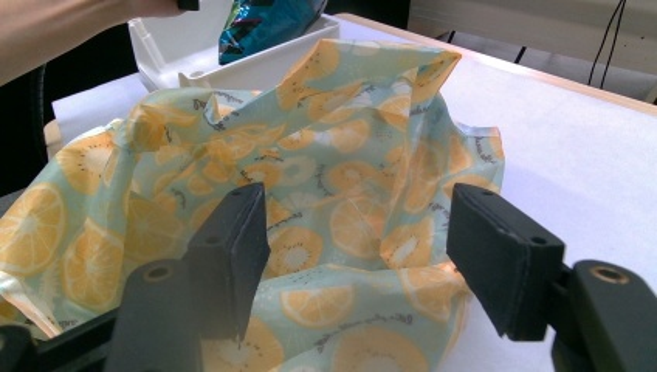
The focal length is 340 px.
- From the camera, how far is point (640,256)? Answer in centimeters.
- 23.7 centimeters or so.
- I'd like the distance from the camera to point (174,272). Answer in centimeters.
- Approximately 6.5 centimeters.
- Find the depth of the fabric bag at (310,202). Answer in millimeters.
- Somewhere near 235 millimeters.
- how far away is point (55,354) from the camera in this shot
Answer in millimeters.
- 59 millimeters, roughly.
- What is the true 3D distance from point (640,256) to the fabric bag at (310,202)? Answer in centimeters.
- Looks like 23.7 centimeters.
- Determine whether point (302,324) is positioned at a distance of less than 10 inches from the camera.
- yes
